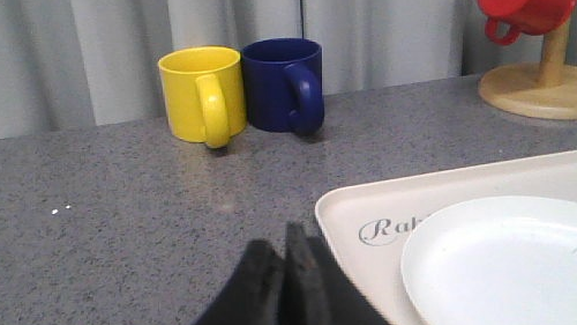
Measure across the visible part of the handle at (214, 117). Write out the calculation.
True size ≈ 7.4 cm
Endpoints: (207, 74), (219, 147)
Size in pixels = √((219 - 207)² + (147 - 74)²) = 74 px
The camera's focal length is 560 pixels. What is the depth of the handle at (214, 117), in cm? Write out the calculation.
Depth = focal length × true size / size in pixels = 560 × 7.4 / 74 = 56.0 cm
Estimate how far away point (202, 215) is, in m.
0.481
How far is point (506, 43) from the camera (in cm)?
59.8
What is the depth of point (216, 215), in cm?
48.0
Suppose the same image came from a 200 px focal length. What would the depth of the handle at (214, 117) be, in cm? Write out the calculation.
Depth = focal length × true size / size in pixels = 200 × 7.4 / 74 = 20.0 cm
